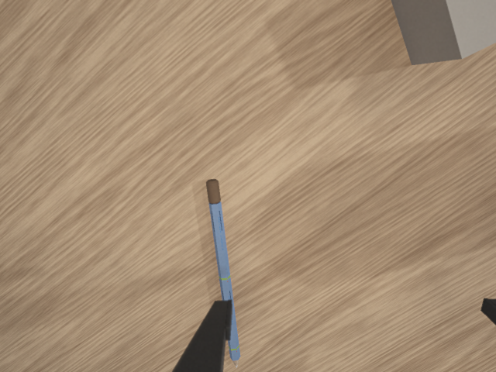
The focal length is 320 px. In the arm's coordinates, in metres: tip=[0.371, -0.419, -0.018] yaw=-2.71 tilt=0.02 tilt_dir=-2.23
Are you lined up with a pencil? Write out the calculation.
Pencil: at (222, 260)
Spot straight below the gripper: (314, 224)
Gap right in the image ~ -0.055 m
Gap up in the image ~ -0.019 m
Image right, in the arm's axes = (cos(yaw), sin(yaw)) = (cos(-2.71), sin(-2.71)) = (-0.908, -0.418)
Image up, in the arm's axes = (-sin(yaw), cos(yaw)) = (0.418, -0.908)
Move = gap right * image right + gap up * image up = -0.055 * (-0.908, -0.418) + (-0.019) * (0.418, -0.908) = (0.042, 0.040) m
Goal = tip + move = (0.371, -0.419) + (0.042, 0.040) = (0.413, -0.379) m
Length of the move = sqrt(0.042**2 + 0.040**2) = 0.058 m
Lined up (within 0.02 m)? 0.058 >= 0.02, so no
